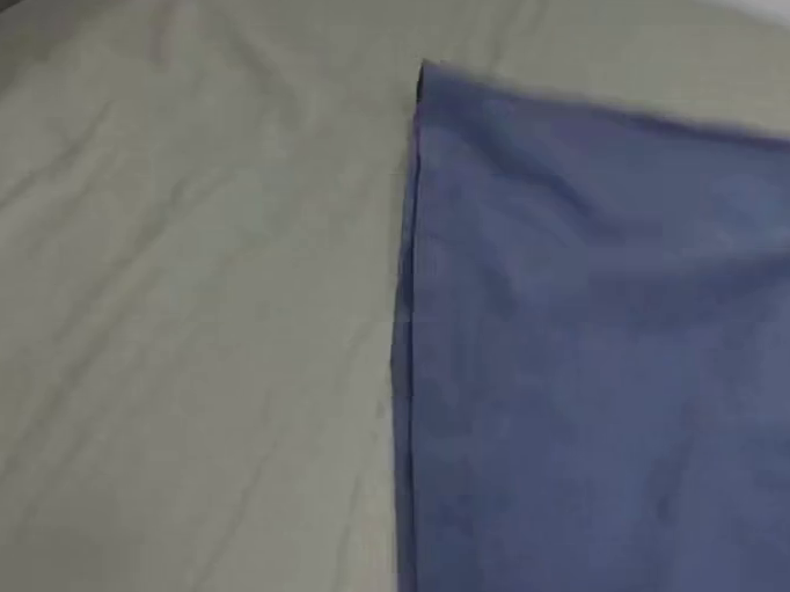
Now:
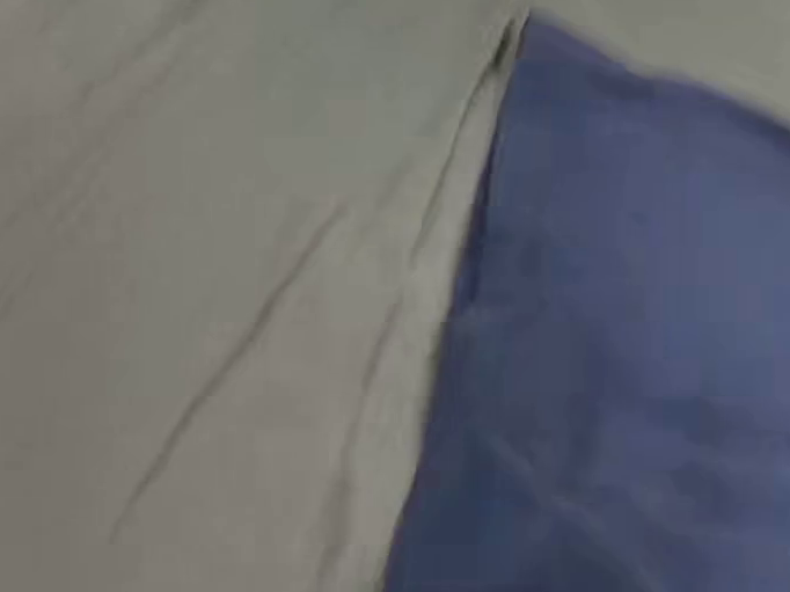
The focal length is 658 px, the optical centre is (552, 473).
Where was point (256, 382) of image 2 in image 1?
[273, 537]
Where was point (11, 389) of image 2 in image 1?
[55, 576]
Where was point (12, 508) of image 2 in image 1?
out of view
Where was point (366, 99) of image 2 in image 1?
[329, 256]
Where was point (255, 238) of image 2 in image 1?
[251, 406]
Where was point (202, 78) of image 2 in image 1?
[177, 266]
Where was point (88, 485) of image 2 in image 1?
out of view
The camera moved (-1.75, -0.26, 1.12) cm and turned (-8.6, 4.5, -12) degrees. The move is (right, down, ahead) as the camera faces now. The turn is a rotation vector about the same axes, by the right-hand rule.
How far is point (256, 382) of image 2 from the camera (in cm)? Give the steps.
In image 1: (273, 537)
Lens distortion: too large to triangulate
Depth ≈ 17.9 cm
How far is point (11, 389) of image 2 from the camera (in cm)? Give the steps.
In image 1: (55, 576)
Lens distortion: too large to triangulate
Depth ≈ 14.8 cm
